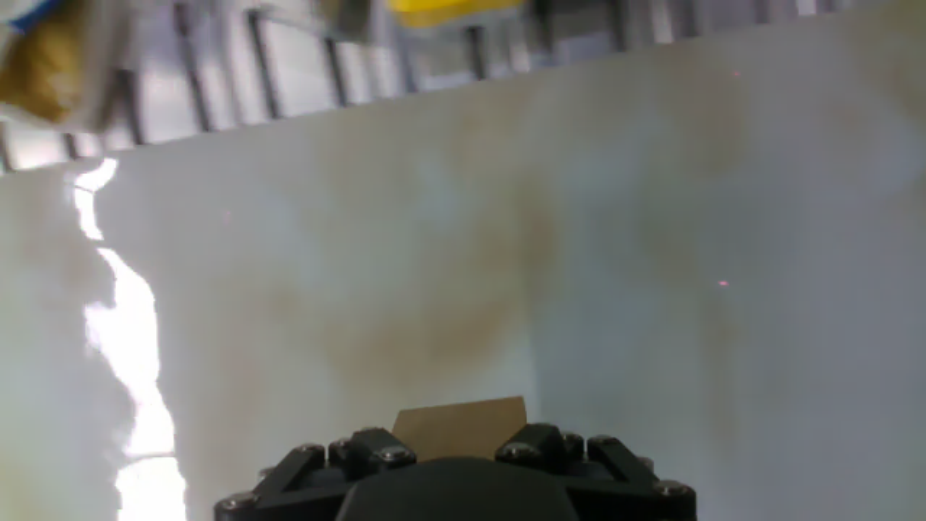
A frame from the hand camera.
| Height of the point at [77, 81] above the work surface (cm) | 3 |
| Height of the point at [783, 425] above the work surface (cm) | 0 |
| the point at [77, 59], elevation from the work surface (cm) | 3 |
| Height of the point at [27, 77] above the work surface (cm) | 3 |
